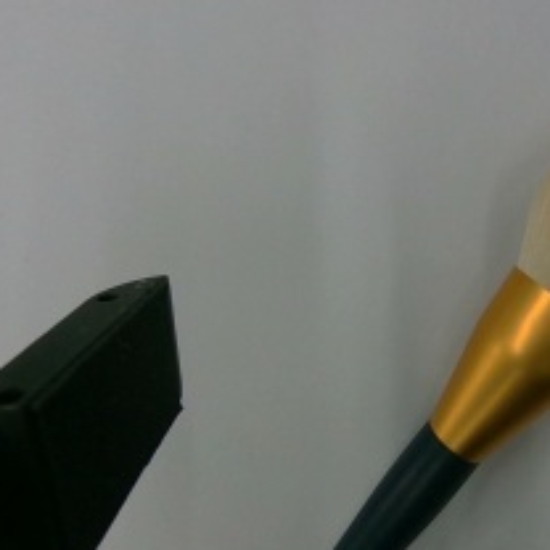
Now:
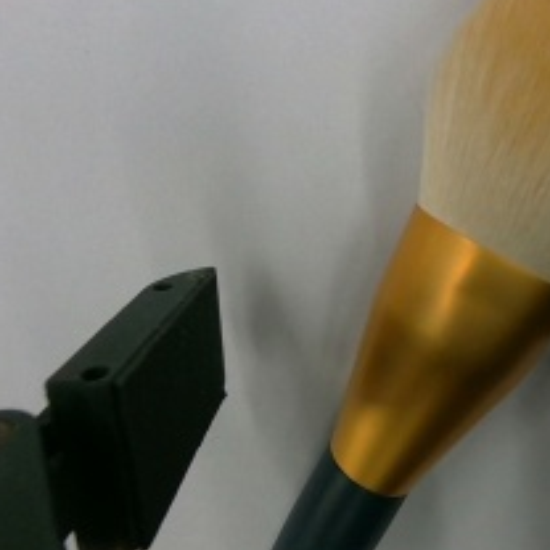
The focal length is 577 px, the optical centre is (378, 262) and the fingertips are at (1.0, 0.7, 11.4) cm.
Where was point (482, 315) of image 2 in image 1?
[548, 340]
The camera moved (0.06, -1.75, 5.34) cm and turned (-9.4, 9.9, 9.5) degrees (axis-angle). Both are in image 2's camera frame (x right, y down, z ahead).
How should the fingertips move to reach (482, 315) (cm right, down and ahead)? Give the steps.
In image 1: (548, 340)
Lens distortion: small
Corrected for the turn = (548, 340) rotated by (9.4, -9.9, -9.5) degrees = (446, 224)
Parallax in y = 224 - 315 = -91 px
Pixels from centre = 224 - 262 = -38 px
Depth = (focal length · move down - pixels from centre · move ahead) / parallax = (577 · (-1.75) - (-38) · 5.34) / (-91) = (-1009.75 - (-202.92)) / (-91) = -806.83 / (-91) = 8.9 cm
Right of the camera = (x - centre x) · depth / focal length = (482 - 378) · 8.9 / 577 = 1.6 cm
Down from the camera = (y - centre y) · depth / focal length = (315 - 262) · 8.9 / 577 = 0.8 cm
Offset = (right, down, depth) - fingertips = (1.6, 0.8, 8.9) - (1.0, 0.7, 11.4) = (0.6, 0.1, -2.5) cm
Between the fingers? yes
